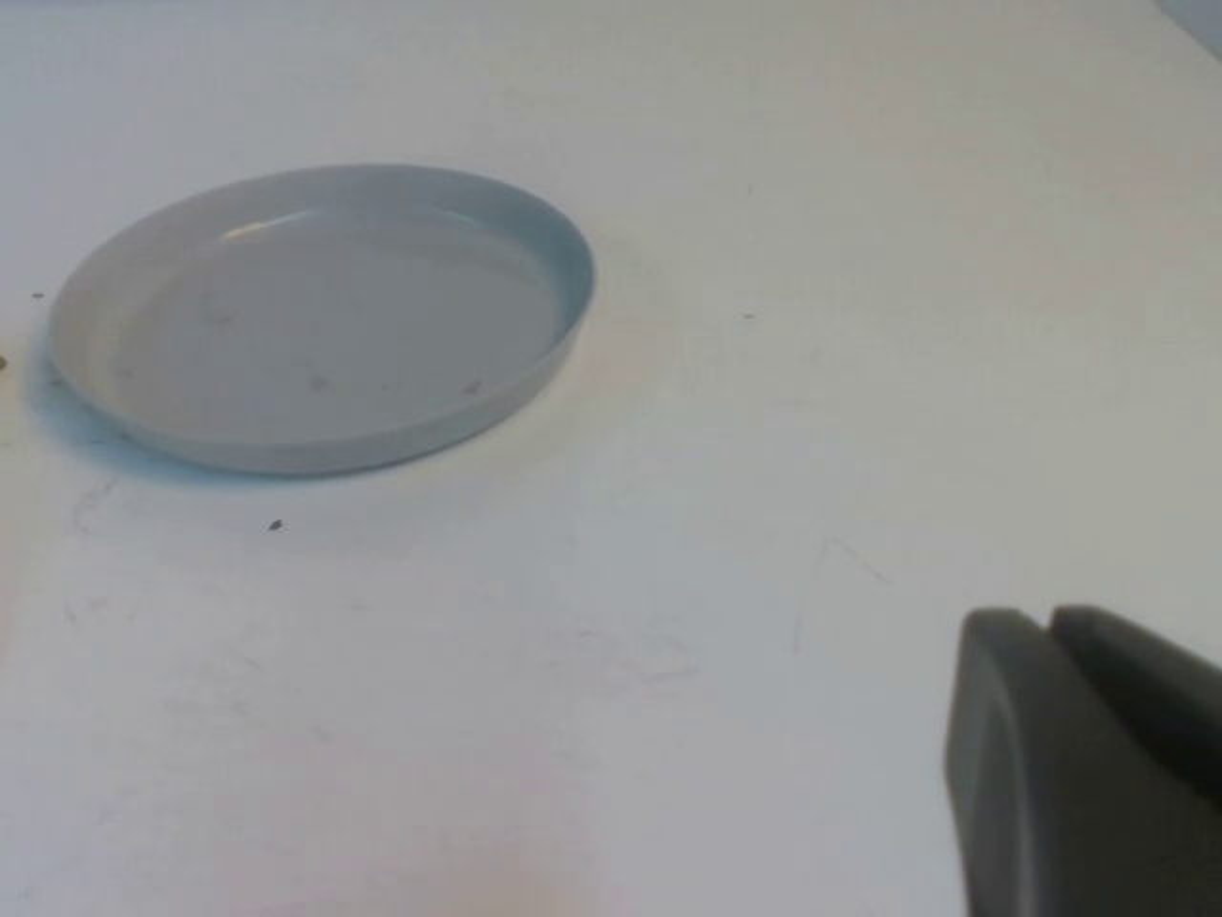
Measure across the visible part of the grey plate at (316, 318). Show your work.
Physical span ≈ 18.7 cm
Opposite edges: (48, 319), (583, 319)
Apparent span = 583 − 48 = 535 px
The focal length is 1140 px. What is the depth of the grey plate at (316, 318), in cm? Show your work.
Distance = focal length × physical span ÷ apparent span = 1140 × 18.7 ÷ 535 = 39.8 cm
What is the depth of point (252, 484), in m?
0.359
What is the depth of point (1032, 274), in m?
0.459
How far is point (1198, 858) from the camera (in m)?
0.072
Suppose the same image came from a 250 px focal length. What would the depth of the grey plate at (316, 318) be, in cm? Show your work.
Distance = focal length × physical span ÷ apparent span = 250 × 18.7 ÷ 535 = 8.7 cm
